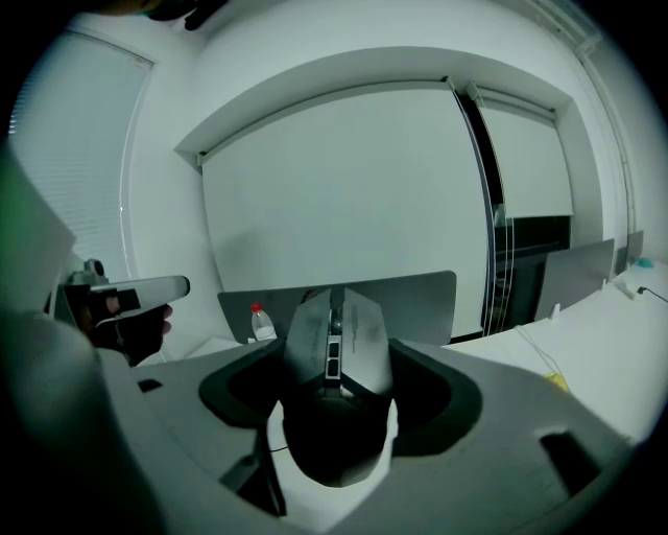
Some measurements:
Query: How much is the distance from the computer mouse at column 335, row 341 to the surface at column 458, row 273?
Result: Around 0.603 m
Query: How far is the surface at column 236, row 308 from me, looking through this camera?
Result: Around 0.515 m
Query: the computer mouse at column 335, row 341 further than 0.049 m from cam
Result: Yes
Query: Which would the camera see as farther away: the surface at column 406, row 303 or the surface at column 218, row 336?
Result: The surface at column 218, row 336
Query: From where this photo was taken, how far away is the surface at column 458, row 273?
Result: Around 0.496 m
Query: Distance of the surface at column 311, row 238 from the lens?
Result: Around 0.581 m
